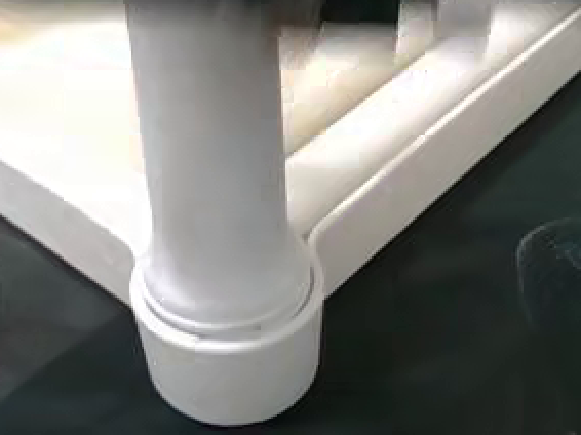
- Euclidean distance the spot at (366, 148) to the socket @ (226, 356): 10.0 centimeters
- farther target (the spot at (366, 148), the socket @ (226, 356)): The spot at (366, 148)
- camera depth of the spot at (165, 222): 21.3 centimeters
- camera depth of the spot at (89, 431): 24.0 centimeters
